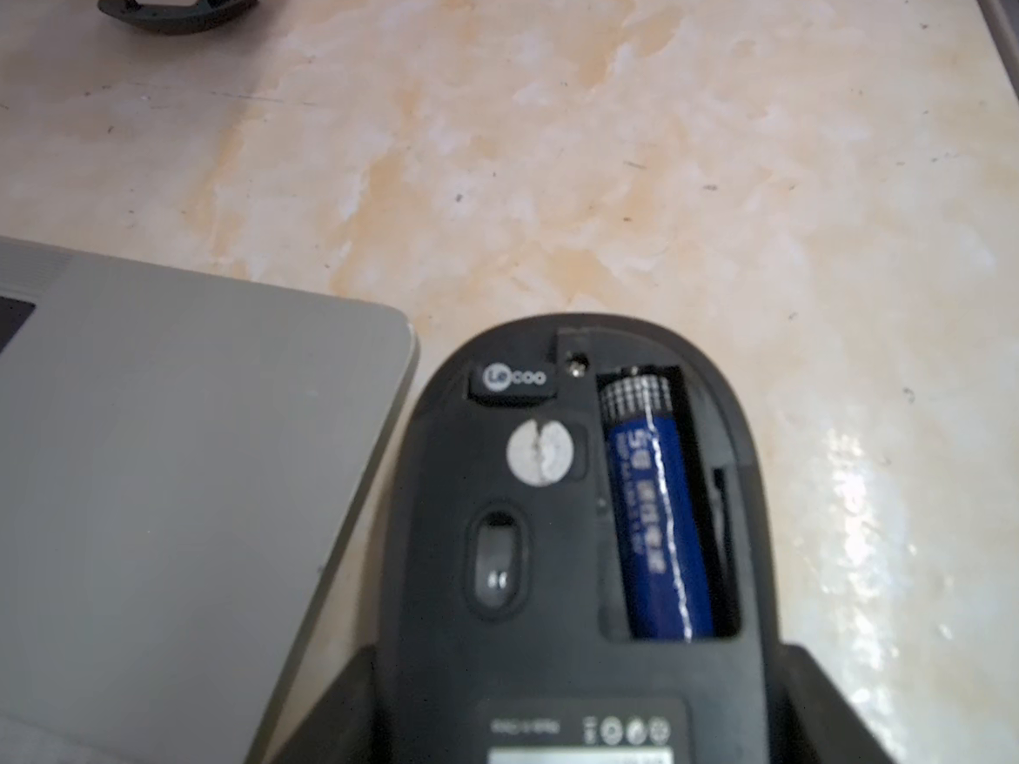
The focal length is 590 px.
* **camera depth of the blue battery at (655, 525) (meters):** 0.084
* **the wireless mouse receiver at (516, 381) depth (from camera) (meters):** 0.095
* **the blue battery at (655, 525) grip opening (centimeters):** 1.1
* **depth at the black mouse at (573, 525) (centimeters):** 8.4
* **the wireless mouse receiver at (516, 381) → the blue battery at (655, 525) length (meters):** 0.030
